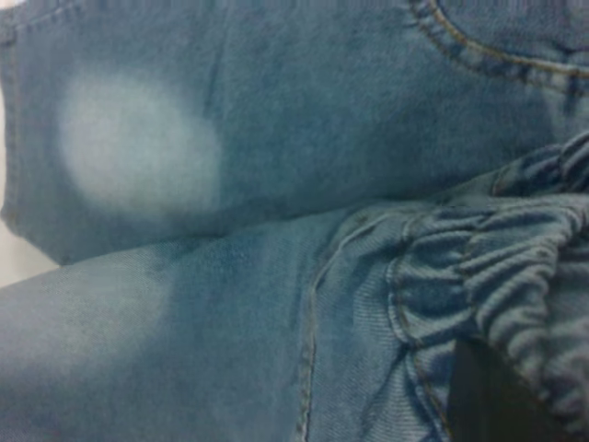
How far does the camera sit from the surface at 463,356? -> about 11.6 cm
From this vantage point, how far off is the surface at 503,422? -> about 9.0 cm
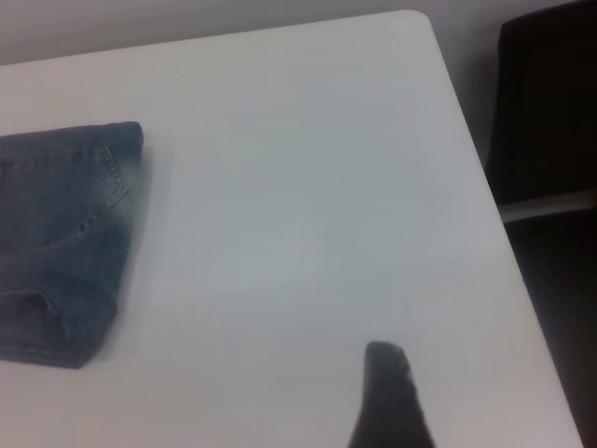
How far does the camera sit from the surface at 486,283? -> about 47.9 cm
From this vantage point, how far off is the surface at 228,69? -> about 67.3 cm
